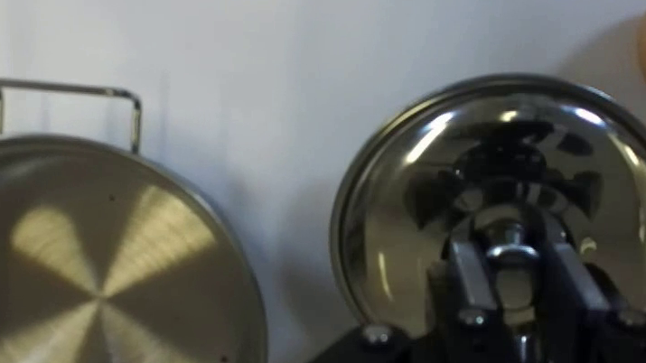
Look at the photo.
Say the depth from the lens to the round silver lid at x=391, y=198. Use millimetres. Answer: I'd estimate 173 mm.
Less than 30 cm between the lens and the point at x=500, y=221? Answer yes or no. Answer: yes
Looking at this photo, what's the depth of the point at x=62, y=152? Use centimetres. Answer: 16.2 cm.
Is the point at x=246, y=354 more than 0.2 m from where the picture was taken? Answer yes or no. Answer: no
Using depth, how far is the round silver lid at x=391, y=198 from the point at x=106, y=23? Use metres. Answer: Straight line: 0.088 m.
